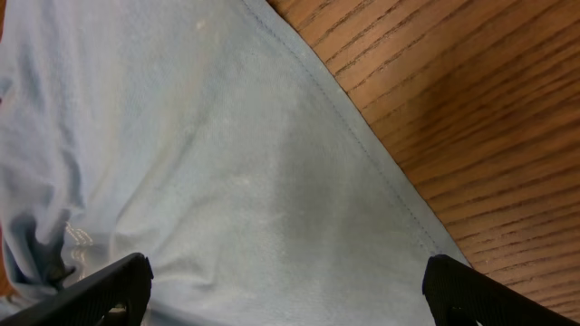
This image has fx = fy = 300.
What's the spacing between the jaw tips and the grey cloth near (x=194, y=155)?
about 13 centimetres

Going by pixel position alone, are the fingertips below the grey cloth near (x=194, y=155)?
yes

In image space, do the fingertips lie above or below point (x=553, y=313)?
above

